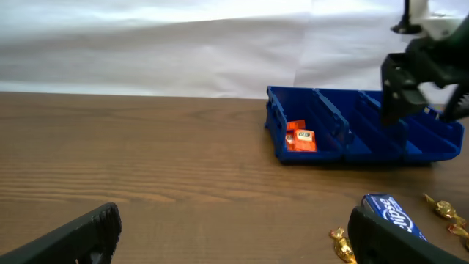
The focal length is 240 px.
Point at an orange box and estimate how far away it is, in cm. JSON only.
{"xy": [305, 138], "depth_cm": 40.9}
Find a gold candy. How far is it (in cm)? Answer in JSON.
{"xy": [342, 248], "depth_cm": 26.9}
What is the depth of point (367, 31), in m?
0.546
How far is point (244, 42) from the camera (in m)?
0.548
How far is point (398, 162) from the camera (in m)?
0.402
